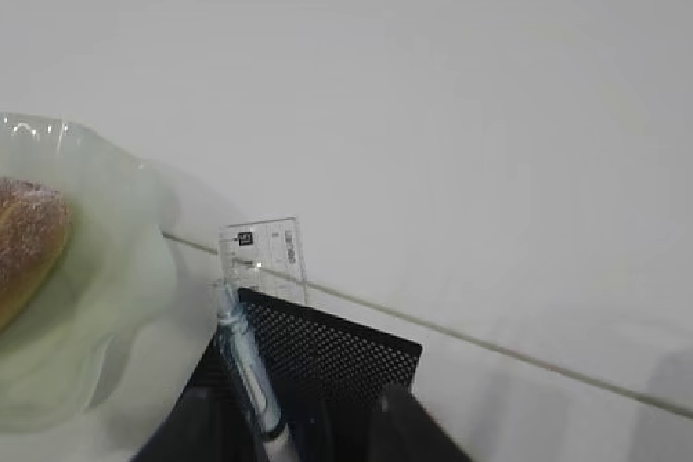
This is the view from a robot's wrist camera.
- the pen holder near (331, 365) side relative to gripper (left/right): right
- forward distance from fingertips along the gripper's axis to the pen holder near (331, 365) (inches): 5.1
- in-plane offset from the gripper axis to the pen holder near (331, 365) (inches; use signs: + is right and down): 0.7, 3.0
